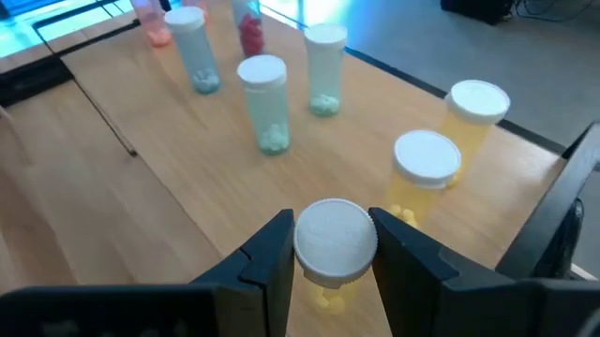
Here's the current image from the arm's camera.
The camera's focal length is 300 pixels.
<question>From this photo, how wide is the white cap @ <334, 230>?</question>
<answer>Best guess: 2.5 cm.</answer>
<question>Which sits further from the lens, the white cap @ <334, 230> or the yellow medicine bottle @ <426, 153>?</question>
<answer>The yellow medicine bottle is deeper.</answer>
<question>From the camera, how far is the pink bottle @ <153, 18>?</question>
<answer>Estimated at 29.1 cm.</answer>
